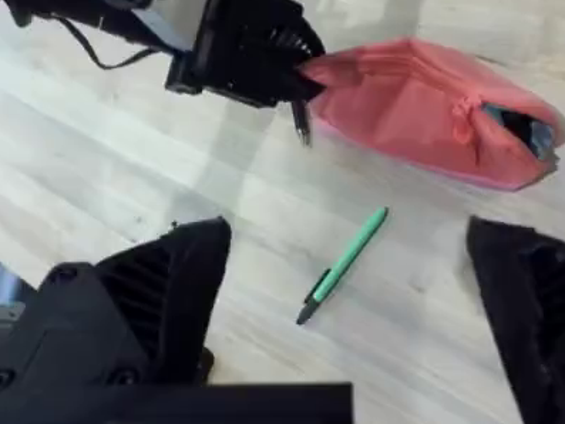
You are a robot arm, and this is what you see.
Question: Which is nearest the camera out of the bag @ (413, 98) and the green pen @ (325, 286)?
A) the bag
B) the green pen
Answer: A

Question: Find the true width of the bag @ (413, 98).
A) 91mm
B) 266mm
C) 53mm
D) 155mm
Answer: A

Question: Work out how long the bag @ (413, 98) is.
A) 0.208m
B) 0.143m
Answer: A

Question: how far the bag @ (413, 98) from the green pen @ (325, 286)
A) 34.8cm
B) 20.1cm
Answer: B

